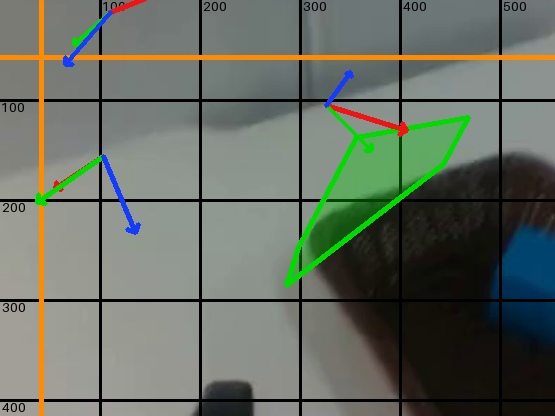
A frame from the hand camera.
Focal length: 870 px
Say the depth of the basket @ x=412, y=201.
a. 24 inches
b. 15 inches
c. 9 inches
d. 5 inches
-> a
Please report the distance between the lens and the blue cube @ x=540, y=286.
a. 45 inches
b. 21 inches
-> b
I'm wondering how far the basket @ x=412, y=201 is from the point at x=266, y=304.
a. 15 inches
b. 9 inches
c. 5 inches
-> c
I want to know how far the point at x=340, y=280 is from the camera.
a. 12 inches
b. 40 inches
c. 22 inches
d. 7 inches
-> c
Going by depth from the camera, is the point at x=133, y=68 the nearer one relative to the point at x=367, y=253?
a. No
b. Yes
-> a
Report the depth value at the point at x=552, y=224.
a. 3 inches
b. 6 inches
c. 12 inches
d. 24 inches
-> d
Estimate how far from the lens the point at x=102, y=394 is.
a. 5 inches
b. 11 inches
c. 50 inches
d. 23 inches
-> d
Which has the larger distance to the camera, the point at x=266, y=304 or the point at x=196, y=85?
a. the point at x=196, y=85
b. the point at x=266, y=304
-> a
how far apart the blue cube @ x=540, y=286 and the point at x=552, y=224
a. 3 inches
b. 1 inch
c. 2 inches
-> a
